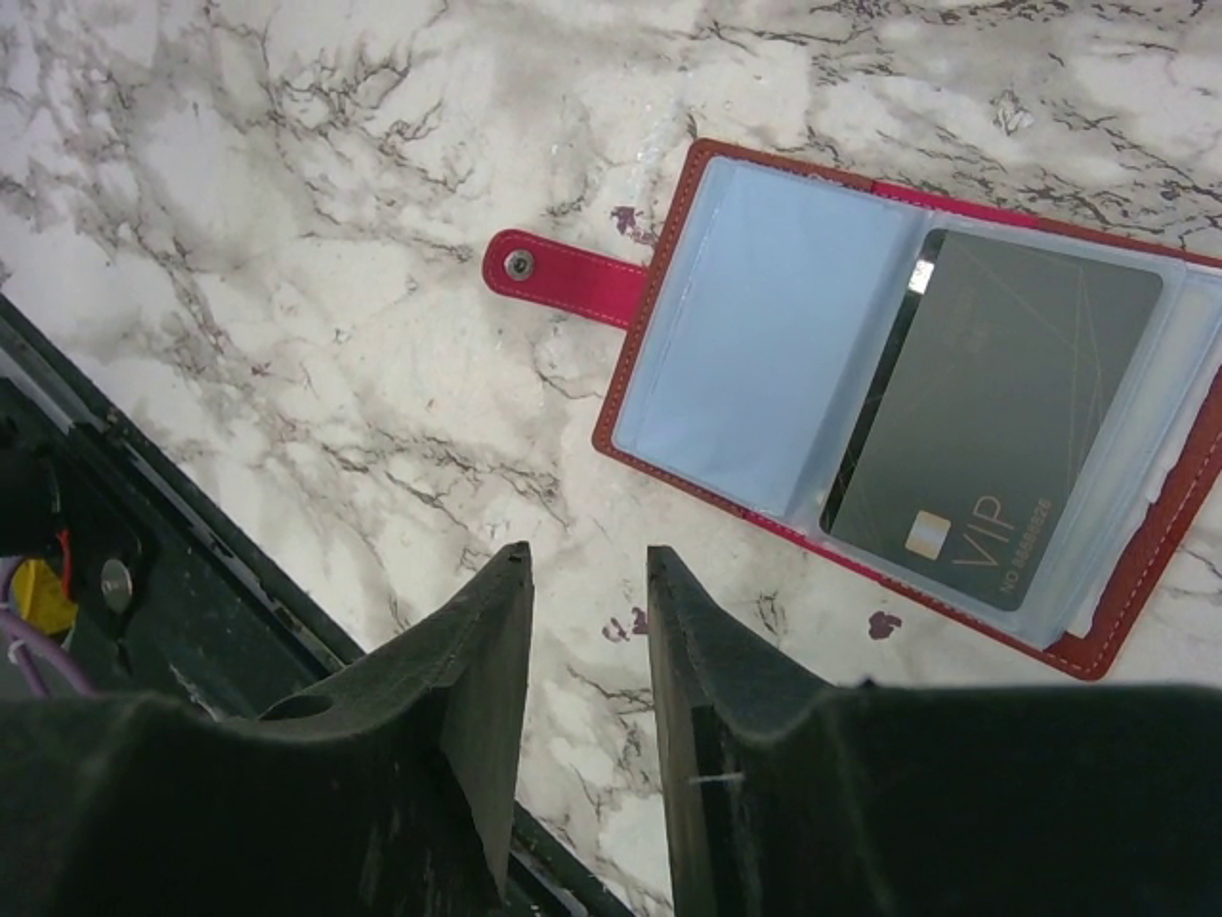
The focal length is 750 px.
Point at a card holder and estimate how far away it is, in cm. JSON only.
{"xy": [787, 266], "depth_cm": 21.2}
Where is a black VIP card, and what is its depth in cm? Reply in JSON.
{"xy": [1016, 339], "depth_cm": 18.2}
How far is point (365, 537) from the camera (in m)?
0.319
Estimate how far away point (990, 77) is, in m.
0.194
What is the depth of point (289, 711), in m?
0.071
